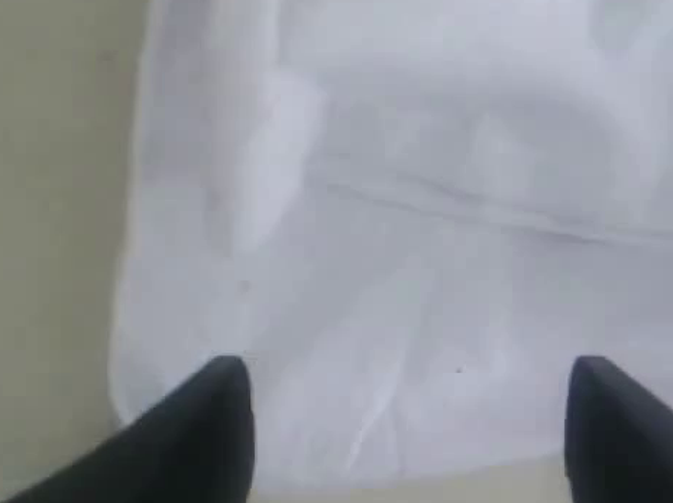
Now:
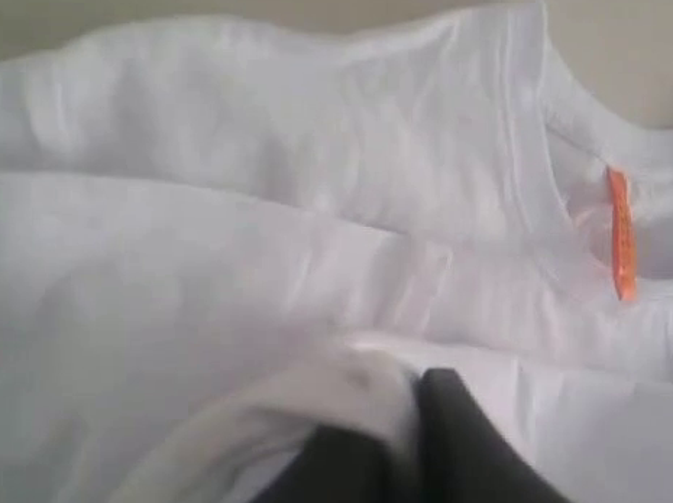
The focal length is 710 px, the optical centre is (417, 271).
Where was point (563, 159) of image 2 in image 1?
out of view
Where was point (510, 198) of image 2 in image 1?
out of view
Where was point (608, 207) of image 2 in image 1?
out of view
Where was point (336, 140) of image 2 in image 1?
out of view
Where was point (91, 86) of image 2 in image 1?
out of view
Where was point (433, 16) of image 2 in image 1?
out of view
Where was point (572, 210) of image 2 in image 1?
out of view
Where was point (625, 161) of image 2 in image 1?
out of view
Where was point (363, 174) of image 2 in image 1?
out of view
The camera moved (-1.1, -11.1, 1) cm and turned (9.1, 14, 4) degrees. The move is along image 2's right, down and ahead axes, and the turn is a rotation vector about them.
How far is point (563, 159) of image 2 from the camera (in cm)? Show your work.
Match in image 1: out of view, so can't triangulate
Depth ≈ 26.5 cm
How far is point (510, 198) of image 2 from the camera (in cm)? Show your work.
Match in image 1: out of view, so can't triangulate
Depth ≈ 24.5 cm
